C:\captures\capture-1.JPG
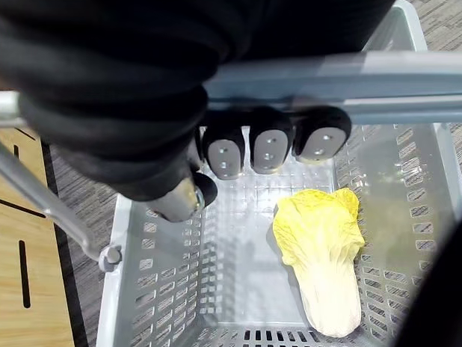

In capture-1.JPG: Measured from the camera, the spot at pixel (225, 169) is 10.1 cm away.
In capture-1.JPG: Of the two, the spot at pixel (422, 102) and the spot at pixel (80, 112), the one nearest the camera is the spot at pixel (80, 112).
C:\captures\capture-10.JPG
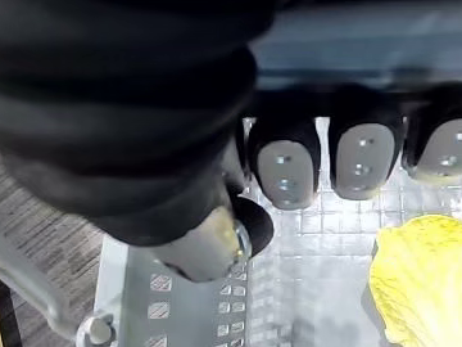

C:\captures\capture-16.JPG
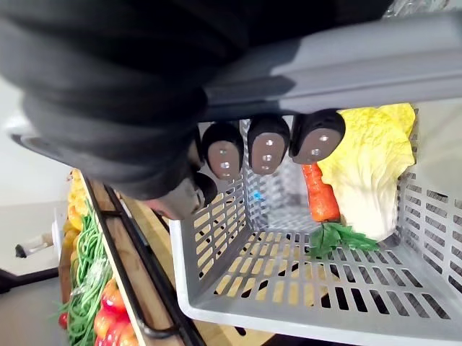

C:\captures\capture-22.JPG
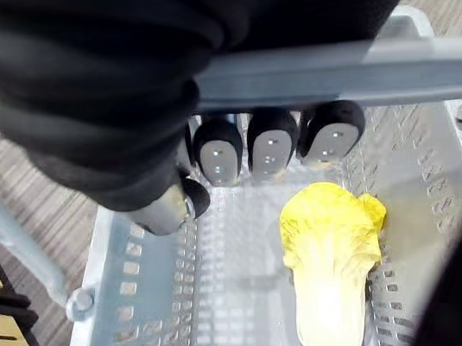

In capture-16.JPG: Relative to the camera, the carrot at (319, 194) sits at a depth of 30.4 cm.
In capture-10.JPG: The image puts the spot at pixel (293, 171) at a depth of 8.9 cm.
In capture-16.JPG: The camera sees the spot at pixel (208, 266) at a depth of 26.0 cm.
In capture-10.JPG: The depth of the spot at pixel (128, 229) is 6.8 cm.
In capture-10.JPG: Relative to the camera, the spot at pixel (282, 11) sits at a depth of 6.3 cm.
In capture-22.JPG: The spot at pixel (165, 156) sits 6.4 cm from the camera.
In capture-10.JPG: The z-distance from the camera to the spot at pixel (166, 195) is 6.2 cm.
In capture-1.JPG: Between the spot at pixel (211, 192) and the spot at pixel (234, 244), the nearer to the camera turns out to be the spot at pixel (211, 192).
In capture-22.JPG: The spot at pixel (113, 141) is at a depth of 5.0 cm.
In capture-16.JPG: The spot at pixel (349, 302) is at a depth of 20.6 cm.
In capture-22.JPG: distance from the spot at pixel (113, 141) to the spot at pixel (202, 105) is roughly 3.7 cm
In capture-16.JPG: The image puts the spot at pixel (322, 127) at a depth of 7.7 cm.
